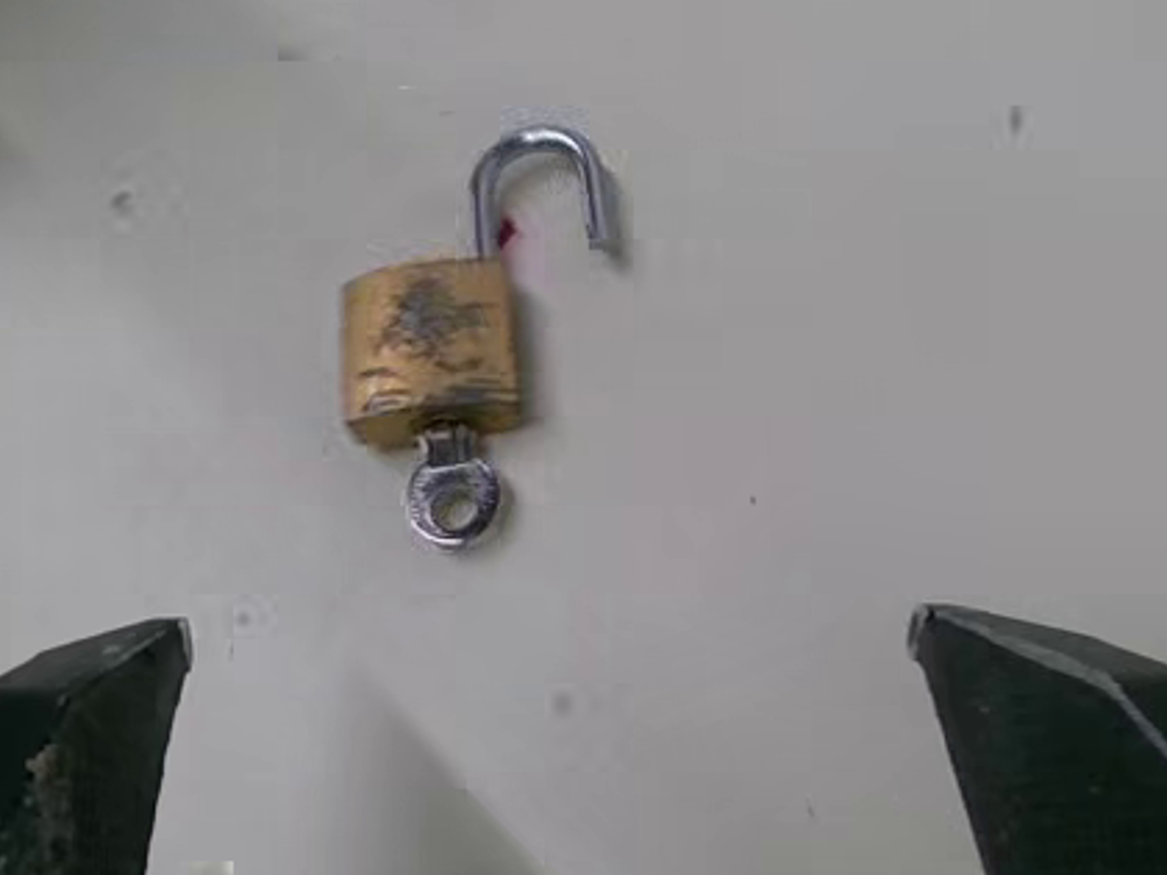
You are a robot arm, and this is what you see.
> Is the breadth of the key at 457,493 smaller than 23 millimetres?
Yes.
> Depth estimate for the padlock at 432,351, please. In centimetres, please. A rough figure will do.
~14 centimetres.
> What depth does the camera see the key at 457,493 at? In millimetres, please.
~144 millimetres.
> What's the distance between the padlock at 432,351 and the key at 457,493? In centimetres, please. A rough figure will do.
~2 centimetres.
